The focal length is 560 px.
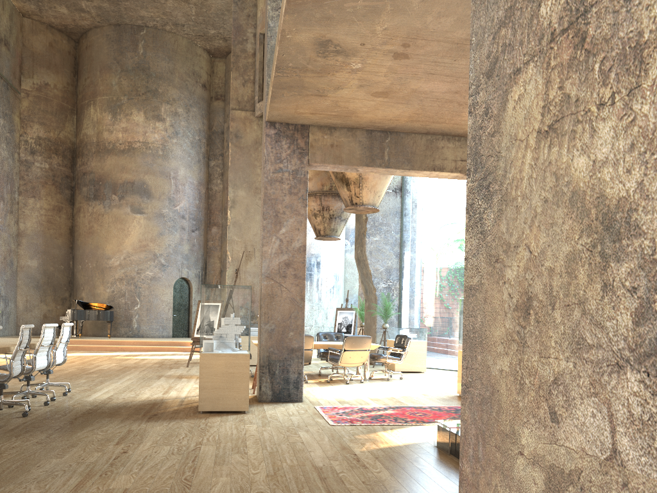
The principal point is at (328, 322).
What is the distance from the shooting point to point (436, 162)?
8123 mm

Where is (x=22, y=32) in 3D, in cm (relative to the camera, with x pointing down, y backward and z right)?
(-1021, -1984, -1078)

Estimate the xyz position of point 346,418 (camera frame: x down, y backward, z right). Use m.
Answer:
(1.12, -6.56, 0.21)

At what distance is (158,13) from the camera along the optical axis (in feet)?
63.8

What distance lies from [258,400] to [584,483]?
23.5 feet

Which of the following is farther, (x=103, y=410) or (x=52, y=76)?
(x=52, y=76)

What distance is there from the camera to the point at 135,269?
2032 cm

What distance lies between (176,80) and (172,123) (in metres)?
1.61

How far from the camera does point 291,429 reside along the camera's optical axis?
232 inches

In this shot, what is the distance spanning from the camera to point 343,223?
17.2m

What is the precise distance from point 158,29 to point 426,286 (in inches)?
717

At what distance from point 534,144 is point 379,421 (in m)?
5.65

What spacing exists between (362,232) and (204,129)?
1053 centimetres

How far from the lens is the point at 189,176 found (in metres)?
21.4

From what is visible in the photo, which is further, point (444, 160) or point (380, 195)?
point (380, 195)

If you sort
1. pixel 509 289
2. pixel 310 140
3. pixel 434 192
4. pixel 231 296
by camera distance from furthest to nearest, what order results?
pixel 231 296, pixel 434 192, pixel 310 140, pixel 509 289

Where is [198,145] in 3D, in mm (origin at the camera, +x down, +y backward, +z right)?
(-6839, -21750, -5012)

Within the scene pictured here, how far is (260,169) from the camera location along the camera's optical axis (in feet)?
48.0

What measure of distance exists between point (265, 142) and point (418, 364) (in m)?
6.71

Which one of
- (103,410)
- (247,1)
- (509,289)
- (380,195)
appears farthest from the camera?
(247,1)

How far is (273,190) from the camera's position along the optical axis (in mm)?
7749

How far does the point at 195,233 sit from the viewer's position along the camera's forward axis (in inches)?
854

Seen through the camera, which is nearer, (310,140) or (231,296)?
(310,140)
